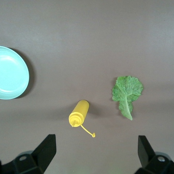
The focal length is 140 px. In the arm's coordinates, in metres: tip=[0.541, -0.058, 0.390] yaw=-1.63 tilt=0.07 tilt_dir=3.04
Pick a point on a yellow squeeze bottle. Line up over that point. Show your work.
Yellow squeeze bottle: pixel (79, 113)
Going straight down, the gripper lands at: (103, 83)
Error right in the image: about -0.074 m
Error up in the image: about -0.070 m
Image right, in the arm's axes = (cos(yaw), sin(yaw)) = (cos(-1.63), sin(-1.63)) = (-0.059, -0.998)
Image up, in the arm's axes = (-sin(yaw), cos(yaw)) = (0.998, -0.059)
Move = error right * image right + error up * image up = -0.074 * (-0.059, -0.998) + (-0.070) * (0.998, -0.059) = (-0.065, 0.078) m
New position = tip + move = (0.541, -0.058) + (-0.065, 0.078) = (0.476, 0.020) m
Distance to move = sqrt((-0.065)^2 + 0.078^2) = 0.102 m
Lined up before moving (within 0.02 m)? 0.102 >= 0.02, so no
